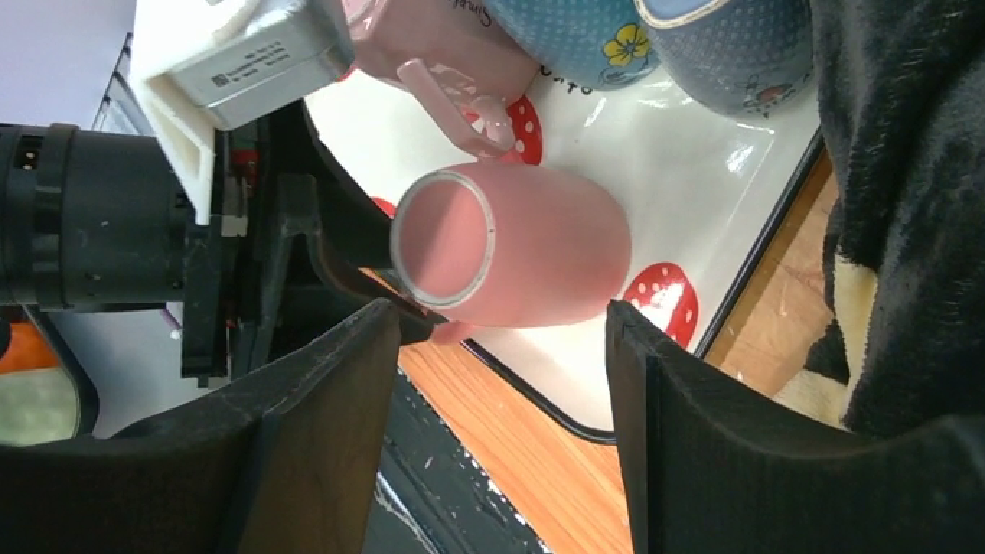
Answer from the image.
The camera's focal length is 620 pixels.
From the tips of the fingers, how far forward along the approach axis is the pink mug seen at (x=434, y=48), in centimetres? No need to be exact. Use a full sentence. The pink mug seen at (x=434, y=48) lies ahead of the gripper tips, along the gripper axis, by 18 cm.
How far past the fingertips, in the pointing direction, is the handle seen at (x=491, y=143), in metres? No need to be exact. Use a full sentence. For the fingertips to be even with the handle seen at (x=491, y=143), the arm must advance 0.16 m.
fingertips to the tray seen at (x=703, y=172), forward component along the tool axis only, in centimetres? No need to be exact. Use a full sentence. For the fingertips to be even with the tray seen at (x=703, y=172), the arm must advance 14 cm.
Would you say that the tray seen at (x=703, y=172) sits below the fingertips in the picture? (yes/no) No.
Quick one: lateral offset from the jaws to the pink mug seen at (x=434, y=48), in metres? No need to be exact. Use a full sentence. To line the gripper up with the pink mug seen at (x=434, y=48), it needs to move 0.04 m to the left.
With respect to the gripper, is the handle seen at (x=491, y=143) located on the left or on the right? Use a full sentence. In the photo, the handle seen at (x=491, y=143) is found to the left of the gripper.
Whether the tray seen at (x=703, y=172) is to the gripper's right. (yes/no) Yes
